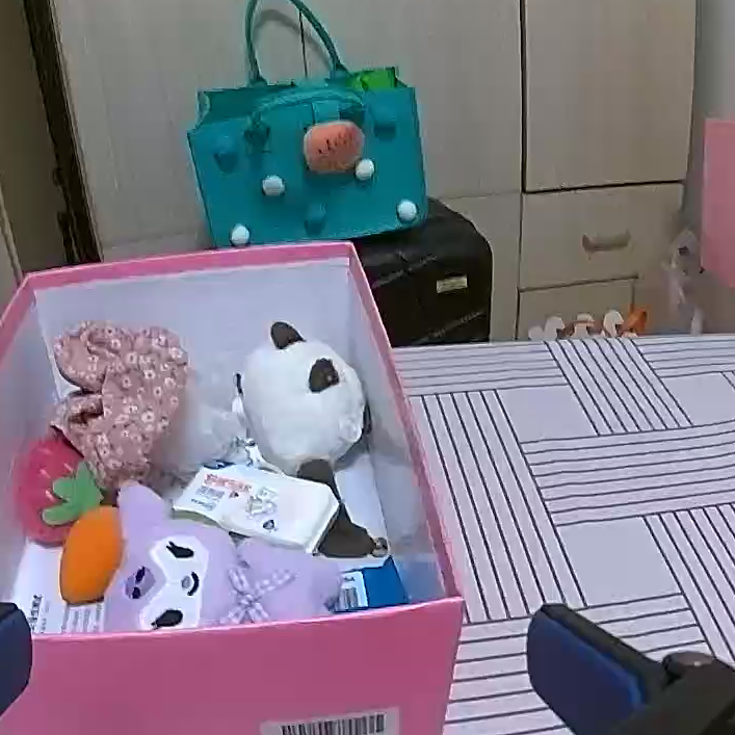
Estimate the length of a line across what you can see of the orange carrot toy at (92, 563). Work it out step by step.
Real size ≈ 4.6 cm
Opposite edges: (92, 508), (92, 603)
Size in the image = 603 − 508 = 95 px
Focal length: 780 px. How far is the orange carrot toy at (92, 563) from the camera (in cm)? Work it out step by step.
Depth = focal length × real size ÷ size in the image = 780 × 4.6 ÷ 95 = 37.8 cm
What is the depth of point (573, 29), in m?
1.02
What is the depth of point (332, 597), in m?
0.32
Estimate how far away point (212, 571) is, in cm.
31.2
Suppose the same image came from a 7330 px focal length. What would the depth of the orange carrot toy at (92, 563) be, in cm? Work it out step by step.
Depth = focal length × real size ÷ size in the image = 7330 × 4.6 ÷ 95 = 354.9 cm
